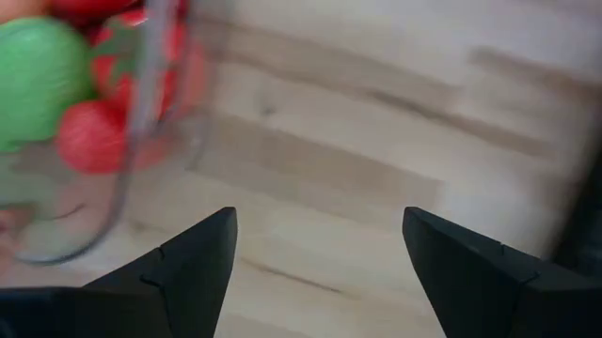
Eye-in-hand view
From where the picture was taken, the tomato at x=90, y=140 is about 6.2 in away.
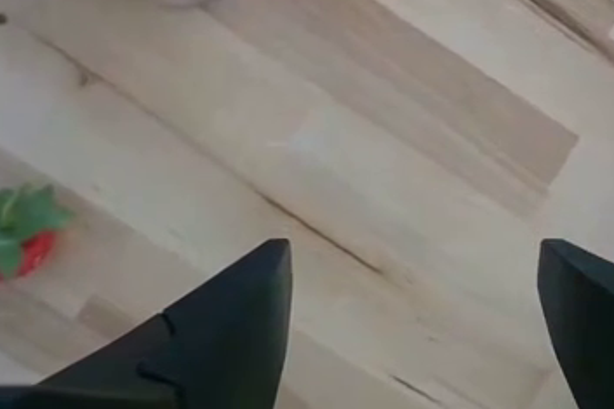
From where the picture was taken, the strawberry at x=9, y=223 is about 7.9 in away.
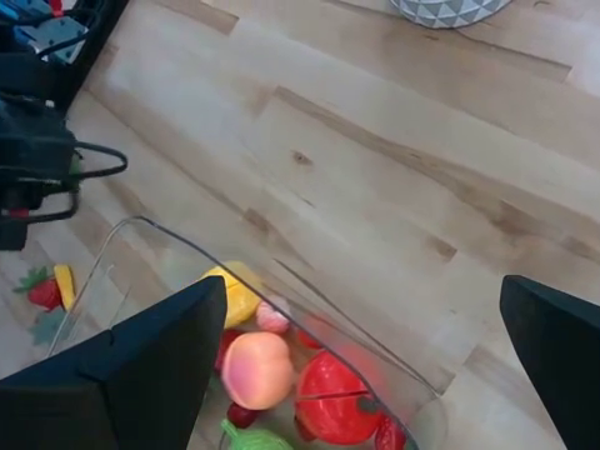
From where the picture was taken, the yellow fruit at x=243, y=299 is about 12.0 in away.
